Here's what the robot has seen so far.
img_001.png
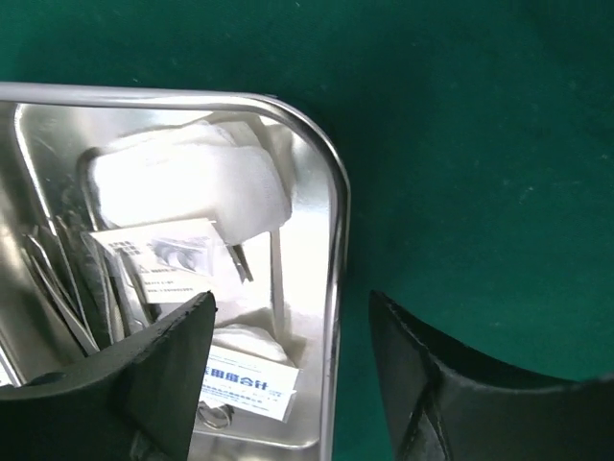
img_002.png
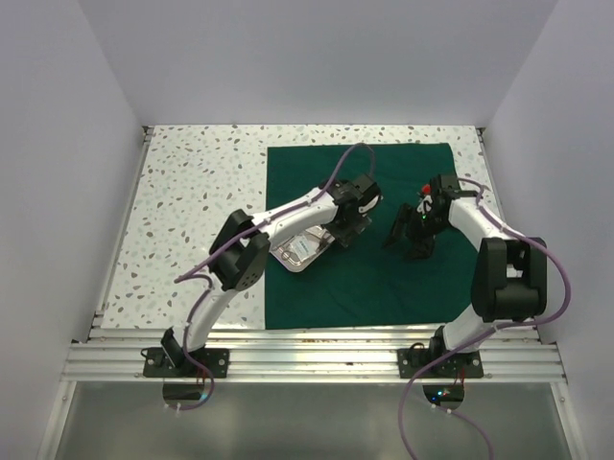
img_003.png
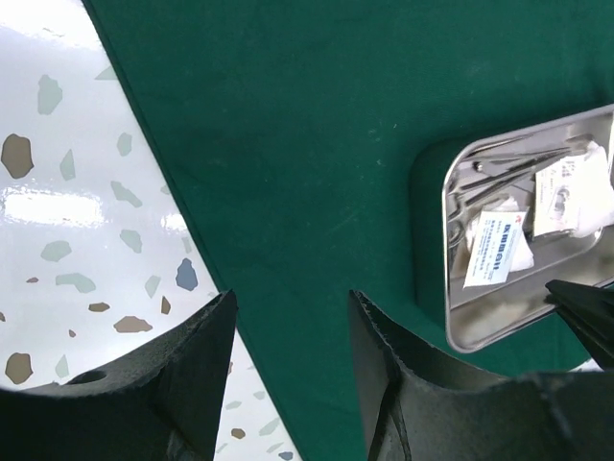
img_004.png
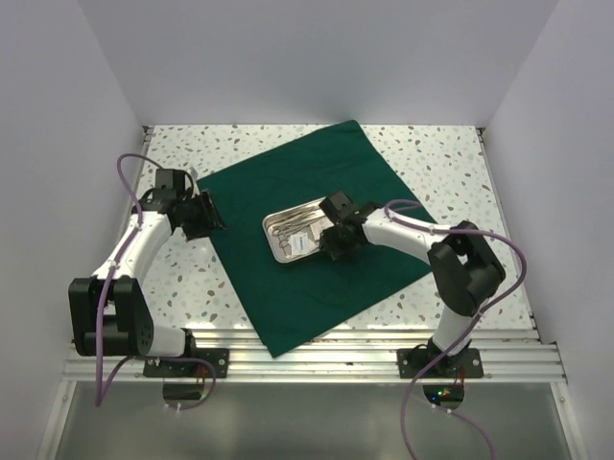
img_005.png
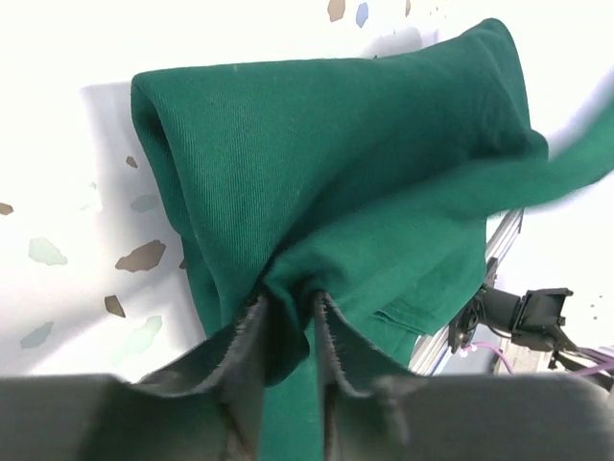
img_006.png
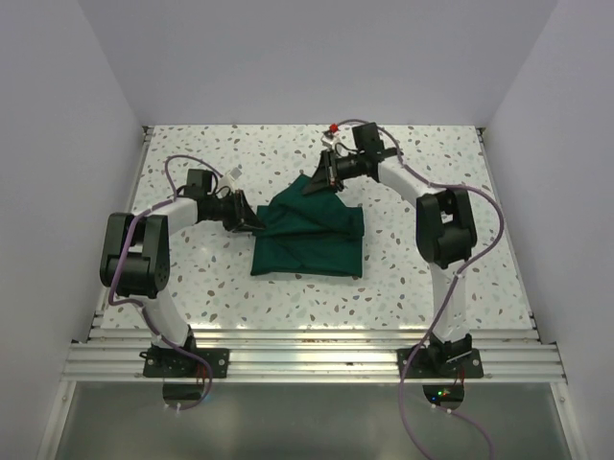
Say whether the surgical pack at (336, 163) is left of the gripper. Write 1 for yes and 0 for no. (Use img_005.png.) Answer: 0
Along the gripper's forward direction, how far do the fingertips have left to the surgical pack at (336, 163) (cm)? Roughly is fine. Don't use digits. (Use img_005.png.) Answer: Four centimetres
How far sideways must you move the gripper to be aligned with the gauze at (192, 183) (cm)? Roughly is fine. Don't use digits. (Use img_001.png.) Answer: Left four centimetres
